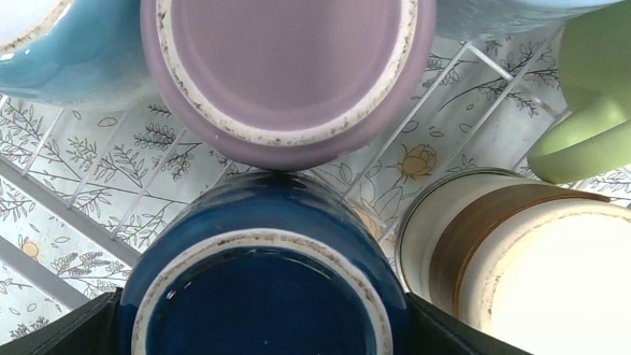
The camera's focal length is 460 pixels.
If the mauve mug @ (287, 56) stays put, which way does the dish rack @ (515, 89) go to reach it, right or left?

Left.

With respect to the light blue mug @ (33, 38), what is the relative position of the mauve mug @ (287, 56) along the camera's left/right, up/down and forward/back axes?

Right by 69 mm; down by 5 mm; back by 0 mm.

Is the dish rack @ (515, 89) a place that the light blue mug @ (33, 38) reaches by moving closer to the camera or farther from the camera?

Farther.

